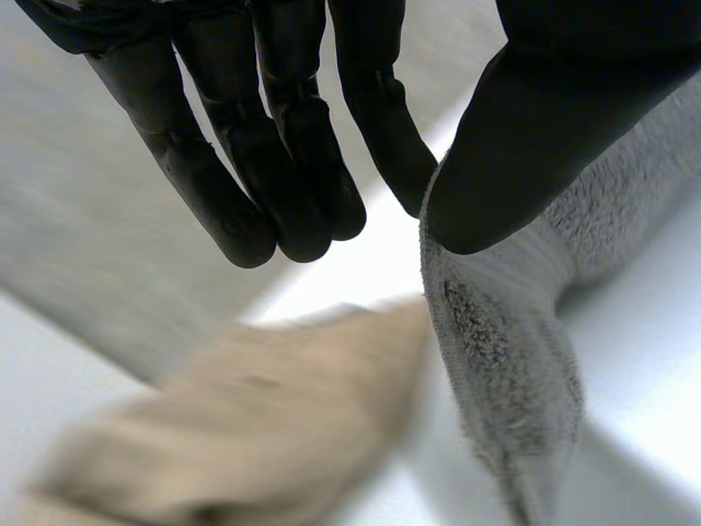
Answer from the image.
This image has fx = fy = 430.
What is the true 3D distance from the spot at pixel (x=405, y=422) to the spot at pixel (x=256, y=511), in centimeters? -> roughly 10.9 cm
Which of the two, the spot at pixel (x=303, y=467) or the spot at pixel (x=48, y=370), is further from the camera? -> That's the spot at pixel (x=48, y=370).
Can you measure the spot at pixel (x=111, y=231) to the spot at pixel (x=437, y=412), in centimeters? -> roughly 53.7 cm
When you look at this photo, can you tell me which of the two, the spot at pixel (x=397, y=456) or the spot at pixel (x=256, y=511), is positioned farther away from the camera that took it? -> Looks like the spot at pixel (x=397, y=456).
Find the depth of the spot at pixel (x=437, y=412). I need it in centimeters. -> 28.9 cm.
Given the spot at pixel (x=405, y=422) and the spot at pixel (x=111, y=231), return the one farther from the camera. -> The spot at pixel (x=111, y=231), I'd say.
